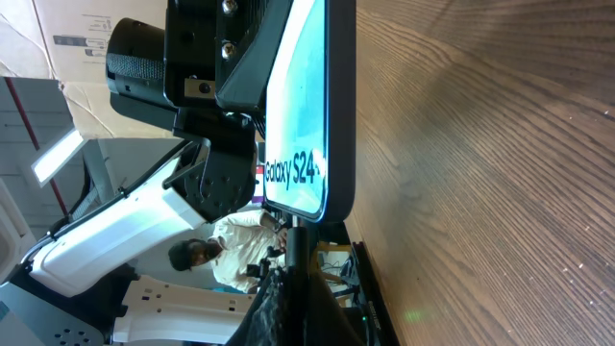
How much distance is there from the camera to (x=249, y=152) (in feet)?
0.83

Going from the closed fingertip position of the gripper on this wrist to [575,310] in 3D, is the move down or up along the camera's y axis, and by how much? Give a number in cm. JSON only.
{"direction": "down", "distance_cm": 4.7}

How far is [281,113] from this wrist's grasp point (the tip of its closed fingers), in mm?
59

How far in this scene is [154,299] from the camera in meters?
0.39

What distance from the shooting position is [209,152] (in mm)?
249

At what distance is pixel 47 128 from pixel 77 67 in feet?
9.41

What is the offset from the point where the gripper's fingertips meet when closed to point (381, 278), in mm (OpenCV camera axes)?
(117, 126, 374)

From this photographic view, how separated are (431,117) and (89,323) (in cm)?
44.6

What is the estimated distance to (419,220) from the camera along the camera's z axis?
0.36m

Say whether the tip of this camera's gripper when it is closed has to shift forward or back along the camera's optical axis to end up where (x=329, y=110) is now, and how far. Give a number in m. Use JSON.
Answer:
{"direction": "back", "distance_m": 0.026}

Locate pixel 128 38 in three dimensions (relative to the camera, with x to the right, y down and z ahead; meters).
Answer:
(-0.119, -0.089, 0.208)

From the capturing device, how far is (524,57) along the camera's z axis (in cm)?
22.0

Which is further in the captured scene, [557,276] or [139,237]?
[139,237]

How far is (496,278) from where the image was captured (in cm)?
24.2

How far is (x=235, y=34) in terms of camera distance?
140 millimetres

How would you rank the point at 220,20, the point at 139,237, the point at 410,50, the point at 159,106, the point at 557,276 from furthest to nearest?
the point at 410,50
the point at 139,237
the point at 159,106
the point at 557,276
the point at 220,20

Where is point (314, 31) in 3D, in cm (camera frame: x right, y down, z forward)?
(0.3, -3.6, 7.9)

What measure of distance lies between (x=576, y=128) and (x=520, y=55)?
7.0cm

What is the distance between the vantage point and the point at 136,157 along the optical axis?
3.43m

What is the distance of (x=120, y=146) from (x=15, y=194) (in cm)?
96.9

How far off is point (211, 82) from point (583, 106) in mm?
213

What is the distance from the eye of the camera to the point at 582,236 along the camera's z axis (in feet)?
0.59

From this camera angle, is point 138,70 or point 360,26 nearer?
point 138,70

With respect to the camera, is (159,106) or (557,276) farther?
(159,106)

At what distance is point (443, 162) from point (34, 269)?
43.2 cm

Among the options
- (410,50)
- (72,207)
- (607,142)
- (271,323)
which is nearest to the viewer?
(271,323)

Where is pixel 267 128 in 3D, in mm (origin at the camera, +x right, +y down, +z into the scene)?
(-16, -19, 138)
